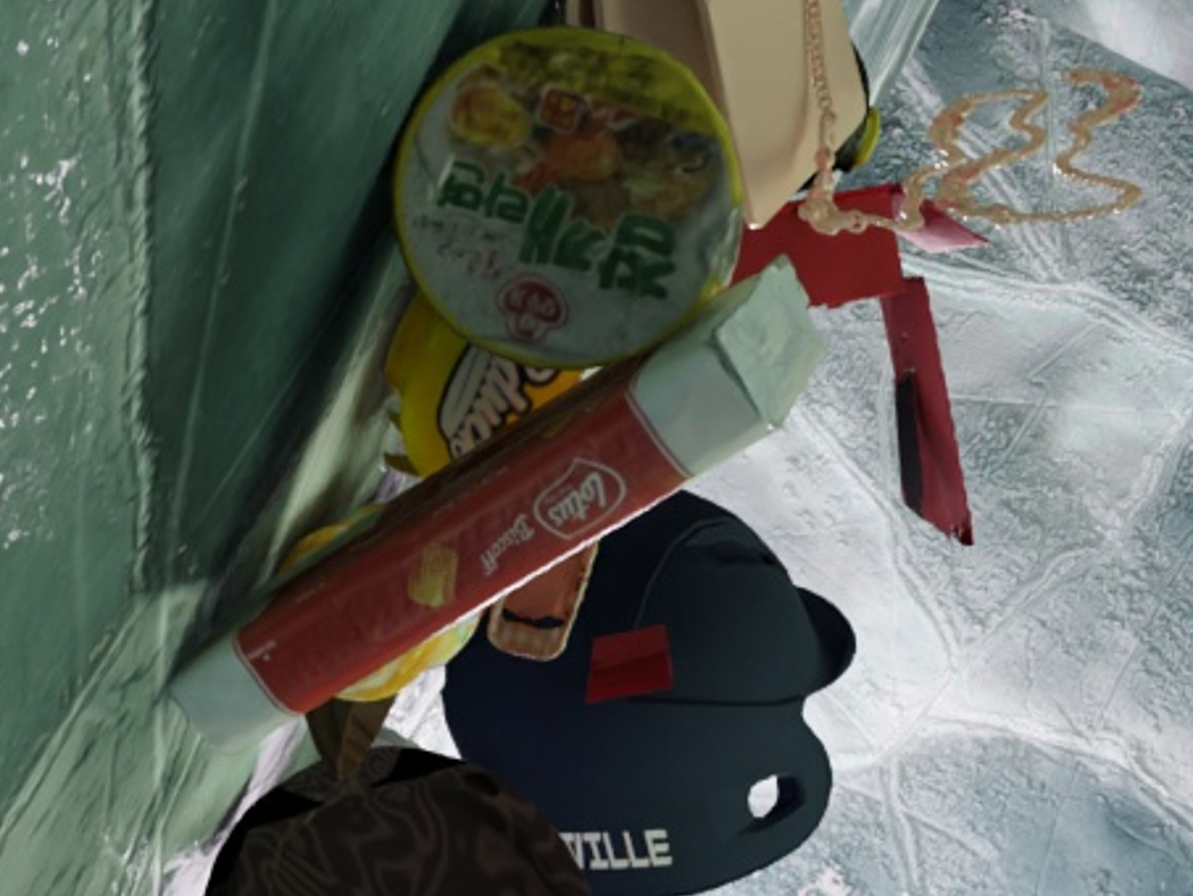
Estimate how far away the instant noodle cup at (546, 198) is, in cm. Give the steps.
Endpoints: (391, 201), (742, 201)
Actual size ≈ 10.6 cm
Size in pixels = 742 − 391 = 351 px
Focal length ≈ 2420 px
Depth = focal length × actual size ÷ size in pixels = 2420 × 10.6 ÷ 351 = 73.1 cm
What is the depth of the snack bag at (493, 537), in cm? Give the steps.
Endpoints: (184, 718), (815, 318)
Actual size ≈ 22.9 cm
Size in pixels = √((815 − 184)² + (718 − 318)²) = 747 px
Depth = focal length × actual size ÷ size in pixels = 2420 × 22.9 ÷ 747 = 74.2 cm
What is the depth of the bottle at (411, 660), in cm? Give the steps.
Endpoints: (317, 528), (419, 678)
Actual size ≈ 6.5 cm
Size in pixels = √((419 − 317)² + (678 − 528)²) = 181 px
Depth = focal length × actual size ÷ size in pixels = 2420 × 6.5 ÷ 181 = 86.9 cm
